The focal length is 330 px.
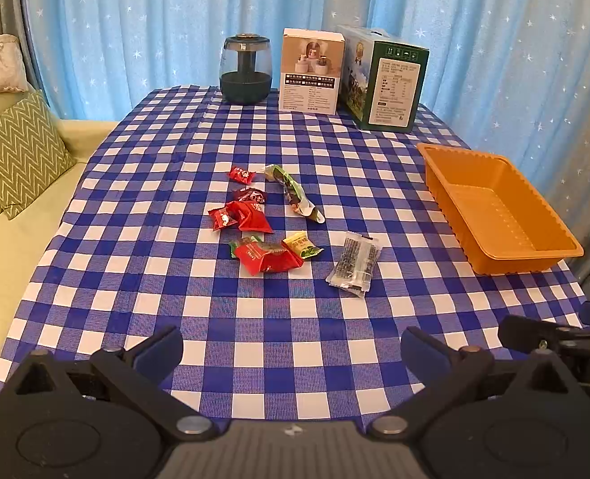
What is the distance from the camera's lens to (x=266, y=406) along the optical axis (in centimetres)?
26.8

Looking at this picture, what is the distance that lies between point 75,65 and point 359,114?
1.15 meters

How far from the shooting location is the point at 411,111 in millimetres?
668

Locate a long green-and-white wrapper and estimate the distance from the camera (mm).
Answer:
(294, 192), 458 mm

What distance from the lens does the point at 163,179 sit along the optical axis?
500 millimetres

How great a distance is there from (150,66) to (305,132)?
750mm

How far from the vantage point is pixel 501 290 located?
1.270 feet

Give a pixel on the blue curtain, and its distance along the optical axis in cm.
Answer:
(167, 23), 88.4 cm

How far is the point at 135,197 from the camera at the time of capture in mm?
462

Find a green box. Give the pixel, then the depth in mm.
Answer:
(383,80), 615 mm

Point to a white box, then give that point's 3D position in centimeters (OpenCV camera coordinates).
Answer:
(310, 71), at (3.4, -36.9, 67.4)

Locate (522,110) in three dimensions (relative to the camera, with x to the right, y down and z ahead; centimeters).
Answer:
(72.8, -42.1, 83.7)

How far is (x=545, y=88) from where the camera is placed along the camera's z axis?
0.76 meters

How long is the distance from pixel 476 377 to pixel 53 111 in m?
1.68

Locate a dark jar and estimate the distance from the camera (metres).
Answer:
(246, 69), 0.718 metres

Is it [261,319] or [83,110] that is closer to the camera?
[261,319]

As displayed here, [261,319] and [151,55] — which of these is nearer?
[261,319]

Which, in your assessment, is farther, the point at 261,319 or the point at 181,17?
the point at 181,17

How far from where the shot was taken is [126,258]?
37.5 centimetres

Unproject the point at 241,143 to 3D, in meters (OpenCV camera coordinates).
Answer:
(-0.098, -0.177, 0.596)

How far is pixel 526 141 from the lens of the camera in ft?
2.94

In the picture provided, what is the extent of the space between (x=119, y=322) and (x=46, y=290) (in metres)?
0.12

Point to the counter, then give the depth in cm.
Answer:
(257, 350), 30.9 cm
